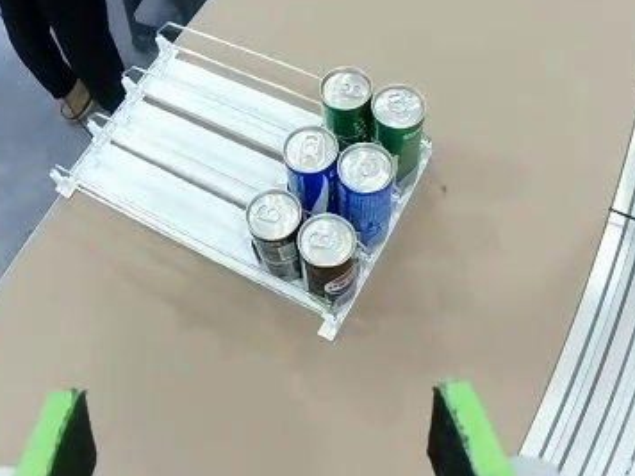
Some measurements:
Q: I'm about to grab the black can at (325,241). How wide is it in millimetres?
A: 47 millimetres
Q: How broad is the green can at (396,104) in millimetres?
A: 45 millimetres
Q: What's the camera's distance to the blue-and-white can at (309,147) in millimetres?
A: 585 millimetres
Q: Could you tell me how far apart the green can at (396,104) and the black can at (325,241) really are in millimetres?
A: 151 millimetres
